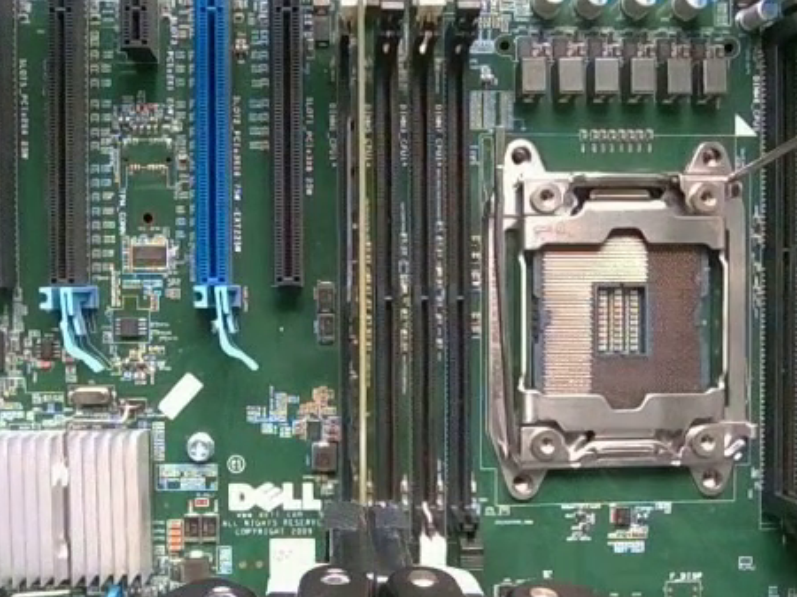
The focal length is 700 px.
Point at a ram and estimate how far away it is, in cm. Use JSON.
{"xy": [362, 231], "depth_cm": 19.0}
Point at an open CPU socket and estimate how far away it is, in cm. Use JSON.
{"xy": [619, 319], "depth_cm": 20.0}
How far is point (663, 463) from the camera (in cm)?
19.7
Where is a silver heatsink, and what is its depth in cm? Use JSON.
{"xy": [66, 507], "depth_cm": 19.0}
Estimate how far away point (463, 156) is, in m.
0.198
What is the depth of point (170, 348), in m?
0.199
